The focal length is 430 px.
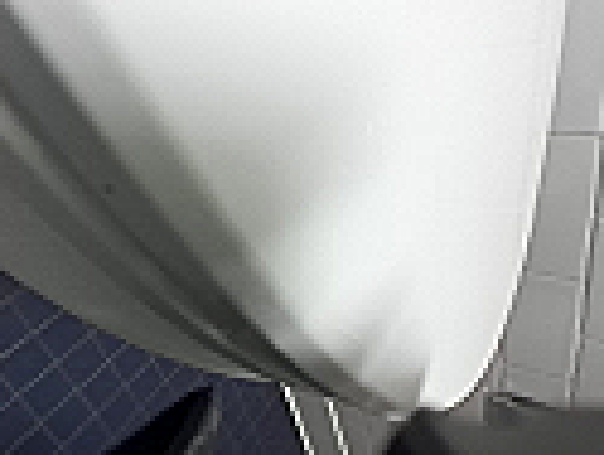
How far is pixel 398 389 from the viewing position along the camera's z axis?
0.158m

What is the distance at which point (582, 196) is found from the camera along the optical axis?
1.369 ft

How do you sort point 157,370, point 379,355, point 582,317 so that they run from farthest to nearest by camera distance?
point 157,370 → point 582,317 → point 379,355

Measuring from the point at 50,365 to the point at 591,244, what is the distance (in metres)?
0.599

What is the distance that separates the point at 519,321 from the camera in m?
0.514

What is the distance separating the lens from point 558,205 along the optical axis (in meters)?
0.434

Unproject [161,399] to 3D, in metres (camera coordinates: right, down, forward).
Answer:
(-0.212, 0.259, 0.634)

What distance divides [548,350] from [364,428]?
1.485 feet

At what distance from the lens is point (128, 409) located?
588mm

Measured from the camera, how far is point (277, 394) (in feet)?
2.915

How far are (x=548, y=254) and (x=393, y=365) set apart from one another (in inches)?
14.83

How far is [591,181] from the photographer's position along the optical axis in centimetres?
40.8

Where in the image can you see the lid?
(292,181)

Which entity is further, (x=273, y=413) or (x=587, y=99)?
(x=273, y=413)

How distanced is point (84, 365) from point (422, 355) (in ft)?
1.630

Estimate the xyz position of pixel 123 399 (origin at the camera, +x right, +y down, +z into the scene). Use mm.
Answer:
(-249, 239, 580)

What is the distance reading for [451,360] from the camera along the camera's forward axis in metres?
0.202
